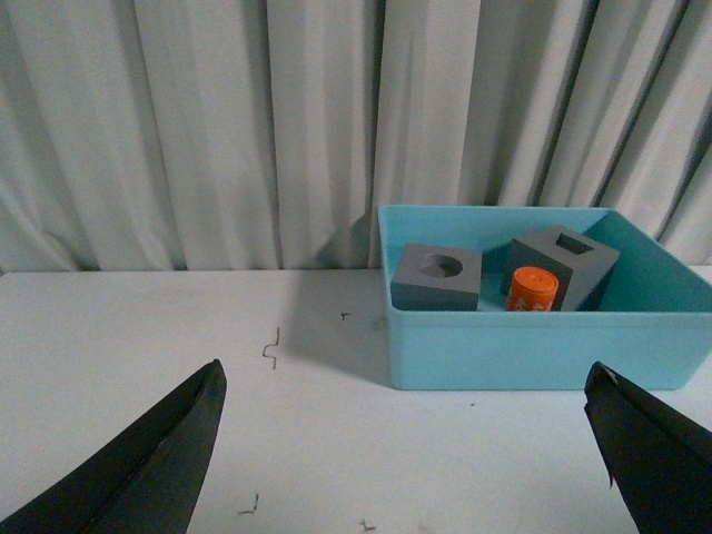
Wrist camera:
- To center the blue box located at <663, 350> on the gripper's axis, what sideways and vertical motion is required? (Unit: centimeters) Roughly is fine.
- It's 28 centimeters right and 20 centimeters down.
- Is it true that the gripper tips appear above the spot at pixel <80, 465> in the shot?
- Yes.
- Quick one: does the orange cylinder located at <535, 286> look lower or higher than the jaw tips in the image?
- In the image, the orange cylinder located at <535, 286> appears higher than the jaw tips.
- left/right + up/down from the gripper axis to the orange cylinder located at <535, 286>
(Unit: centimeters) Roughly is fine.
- Move 17 centimeters right and 17 centimeters down.
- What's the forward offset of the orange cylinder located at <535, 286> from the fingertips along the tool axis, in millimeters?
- Around 303 millimeters forward.
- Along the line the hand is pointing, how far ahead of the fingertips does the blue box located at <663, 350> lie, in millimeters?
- 239 millimeters in the pointing direction.
